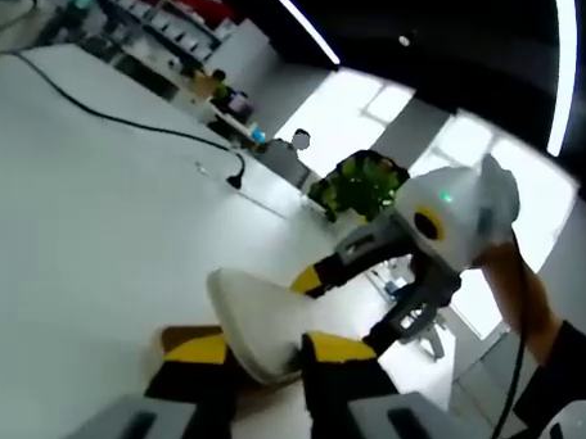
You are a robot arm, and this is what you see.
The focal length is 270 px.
Give the 3D distance separating the spot at (378, 18) and the spot at (267, 72). Use m.

The distance is about 3.07 m.

closer to camera: the spot at (410, 154) or the spot at (287, 80)?

Going with the spot at (410, 154).

the depth at the spot at (243, 25)? Use m.

Maybe 4.03 m.

What is the range offset of the spot at (378, 18) behind the spot at (476, 351)? Use m.

About 0.60 m further away.

If you measured from the camera, would the spot at (145, 46) or the spot at (267, 72) be closer?

Looks like the spot at (145, 46).

Based on this photo, what's the distance between the spot at (287, 80) and the spot at (243, 25)? Use m.

Looks like 1.44 m.

How far apart, point to point, are the spot at (410, 154) and the spot at (476, 351)? Use m.

About 2.22 m.

